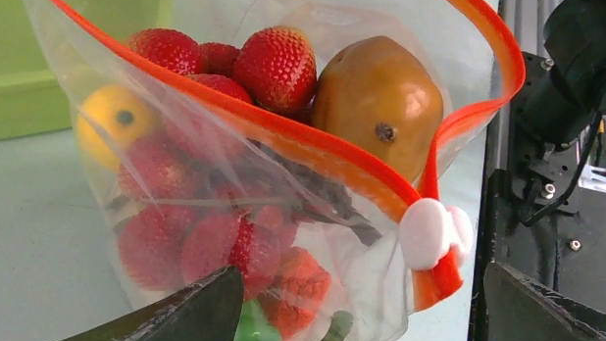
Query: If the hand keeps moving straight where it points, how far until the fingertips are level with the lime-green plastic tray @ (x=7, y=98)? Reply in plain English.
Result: The forward distance from the fingertips along the tool axis to the lime-green plastic tray @ (x=7, y=98) is 6.3 in.
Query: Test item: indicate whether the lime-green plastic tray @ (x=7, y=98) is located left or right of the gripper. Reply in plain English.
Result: In the photo, the lime-green plastic tray @ (x=7, y=98) is found to the left of the gripper.
